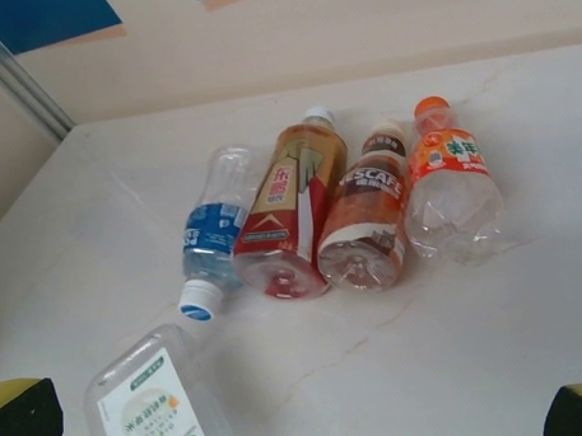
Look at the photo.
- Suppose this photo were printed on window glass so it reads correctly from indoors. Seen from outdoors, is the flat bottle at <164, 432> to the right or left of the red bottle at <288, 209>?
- Right.
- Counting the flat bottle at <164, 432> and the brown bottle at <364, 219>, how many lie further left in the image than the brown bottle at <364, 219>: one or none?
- One.
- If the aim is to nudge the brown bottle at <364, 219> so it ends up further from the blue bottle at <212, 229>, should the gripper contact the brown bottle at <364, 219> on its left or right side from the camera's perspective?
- Left.
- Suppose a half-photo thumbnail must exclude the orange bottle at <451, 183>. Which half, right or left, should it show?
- Left.
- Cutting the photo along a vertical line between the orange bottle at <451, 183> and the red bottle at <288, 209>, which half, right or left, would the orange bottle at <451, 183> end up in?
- Right.
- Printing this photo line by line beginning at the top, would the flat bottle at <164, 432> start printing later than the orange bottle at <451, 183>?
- Yes.
